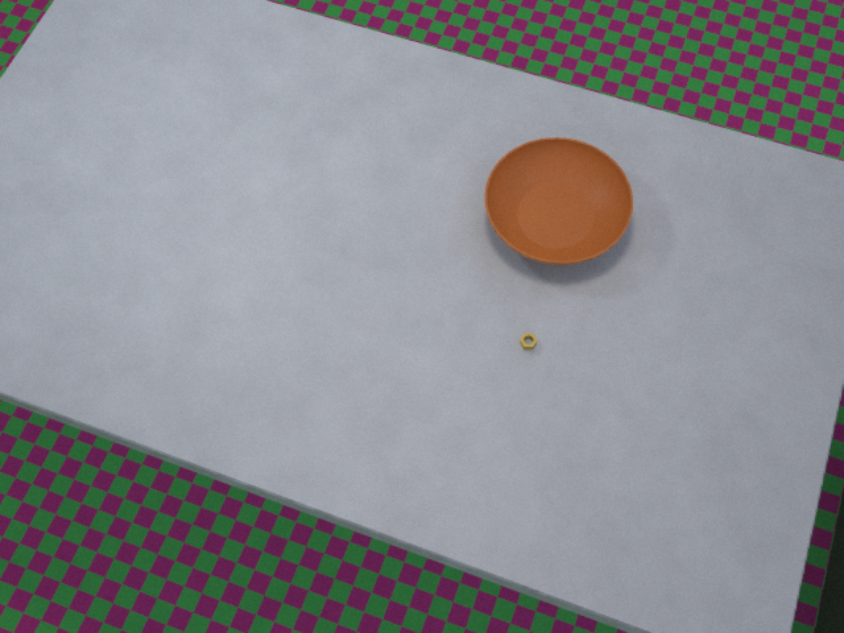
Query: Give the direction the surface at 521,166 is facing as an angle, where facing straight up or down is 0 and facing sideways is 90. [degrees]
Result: 43°
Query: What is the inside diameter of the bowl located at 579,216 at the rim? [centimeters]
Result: 16 cm
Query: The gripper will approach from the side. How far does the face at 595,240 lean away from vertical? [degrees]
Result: 56°
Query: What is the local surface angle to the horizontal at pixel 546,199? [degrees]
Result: 0°
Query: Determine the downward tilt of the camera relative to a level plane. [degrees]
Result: 64°
